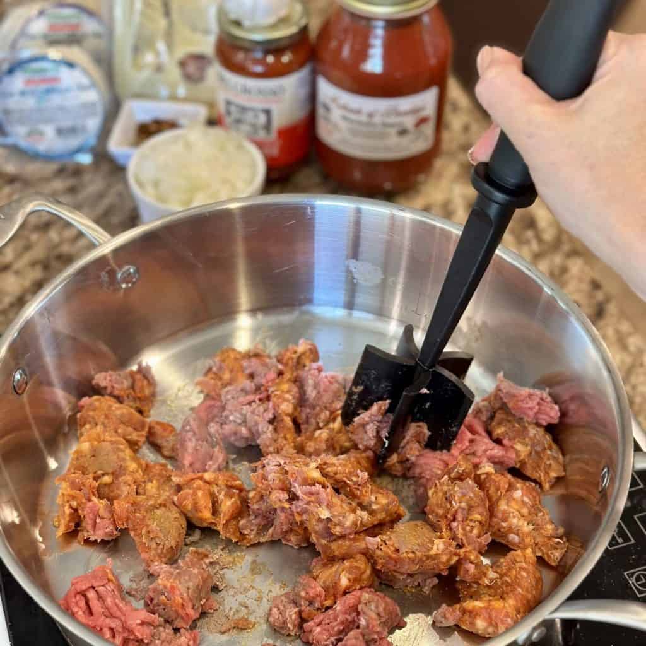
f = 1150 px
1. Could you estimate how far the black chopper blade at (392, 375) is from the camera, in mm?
595 millimeters.
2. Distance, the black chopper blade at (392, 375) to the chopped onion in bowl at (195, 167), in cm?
23.1 centimeters.
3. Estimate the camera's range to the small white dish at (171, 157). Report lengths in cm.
74.9 centimeters.
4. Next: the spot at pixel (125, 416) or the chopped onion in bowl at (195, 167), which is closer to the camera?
The spot at pixel (125, 416).
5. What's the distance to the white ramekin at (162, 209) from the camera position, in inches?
28.1 inches.
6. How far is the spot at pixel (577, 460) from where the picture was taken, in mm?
606 millimeters.
